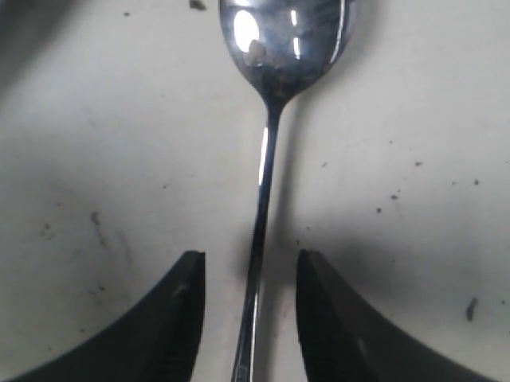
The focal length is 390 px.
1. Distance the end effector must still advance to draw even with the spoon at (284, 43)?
1 cm along the approach axis.
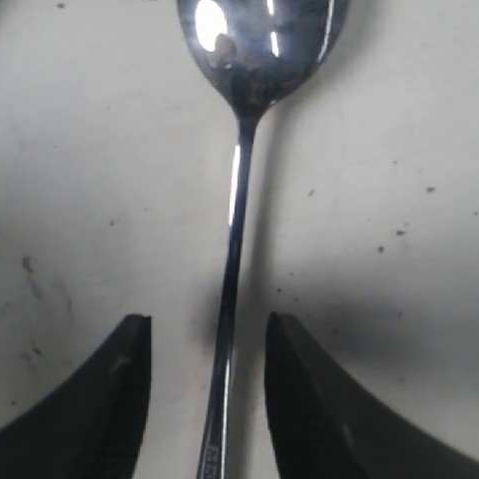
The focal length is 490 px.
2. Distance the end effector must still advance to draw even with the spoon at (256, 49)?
1 cm along the approach axis.
